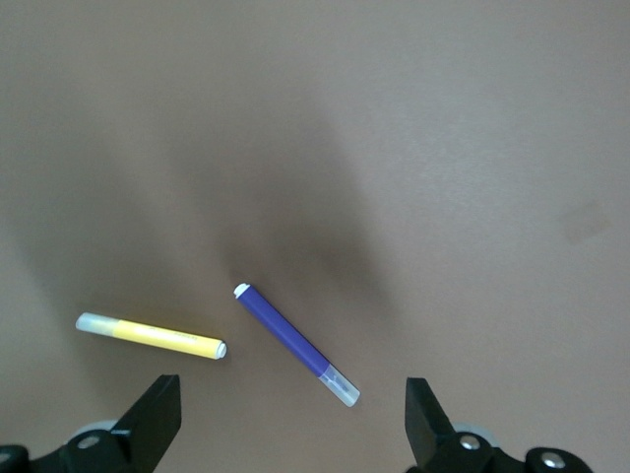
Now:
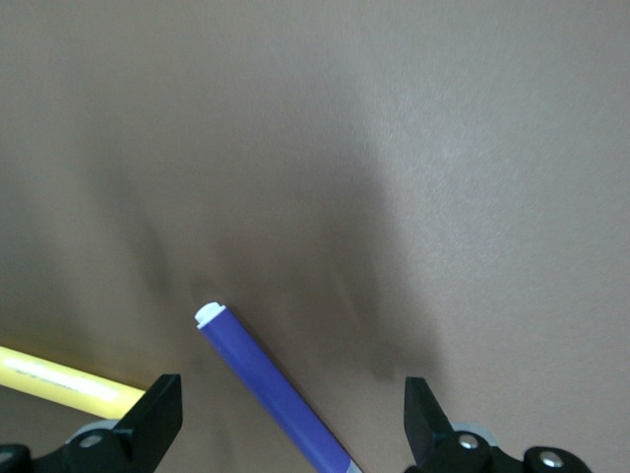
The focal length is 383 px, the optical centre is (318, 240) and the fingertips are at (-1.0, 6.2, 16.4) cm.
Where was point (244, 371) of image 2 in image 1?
[265, 322]
